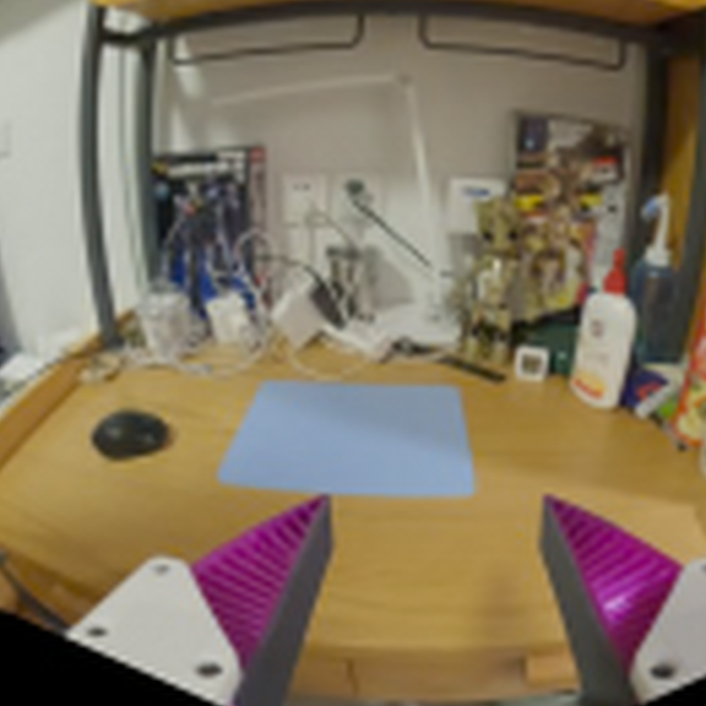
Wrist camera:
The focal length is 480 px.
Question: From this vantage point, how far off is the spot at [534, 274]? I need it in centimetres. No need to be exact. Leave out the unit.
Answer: 72

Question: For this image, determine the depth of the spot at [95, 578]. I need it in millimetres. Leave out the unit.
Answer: 343

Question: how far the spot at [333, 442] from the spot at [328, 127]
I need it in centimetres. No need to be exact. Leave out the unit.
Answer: 52

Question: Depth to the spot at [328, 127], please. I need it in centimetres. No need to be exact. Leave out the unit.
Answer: 74

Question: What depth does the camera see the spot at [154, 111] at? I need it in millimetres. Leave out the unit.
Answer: 760

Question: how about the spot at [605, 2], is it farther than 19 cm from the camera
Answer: yes

